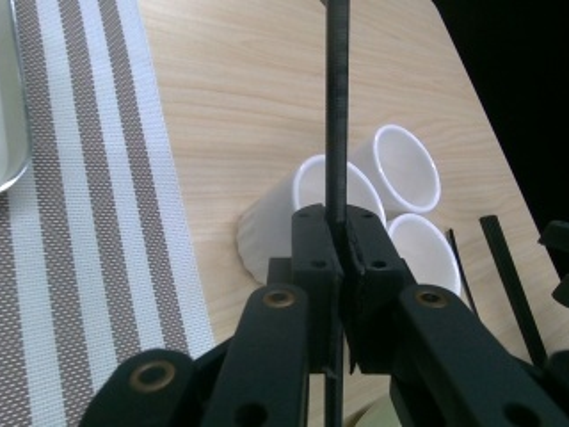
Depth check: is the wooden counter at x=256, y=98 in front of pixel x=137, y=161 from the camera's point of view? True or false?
false
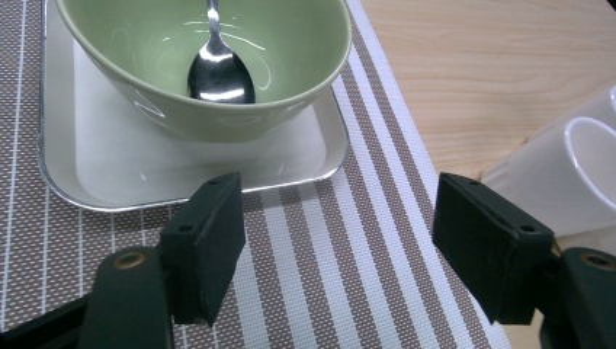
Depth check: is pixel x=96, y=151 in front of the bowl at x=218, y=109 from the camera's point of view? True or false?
false
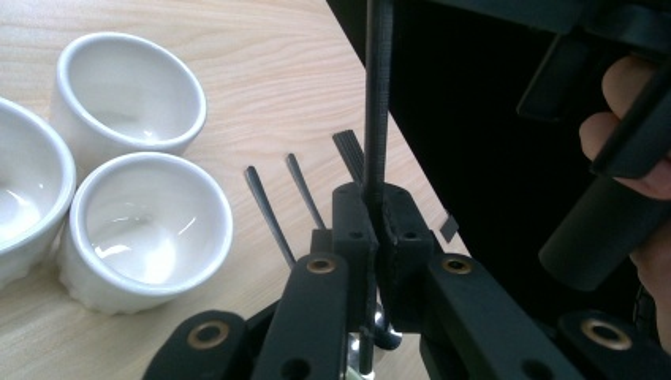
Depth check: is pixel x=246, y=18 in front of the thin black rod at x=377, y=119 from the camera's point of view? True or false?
false
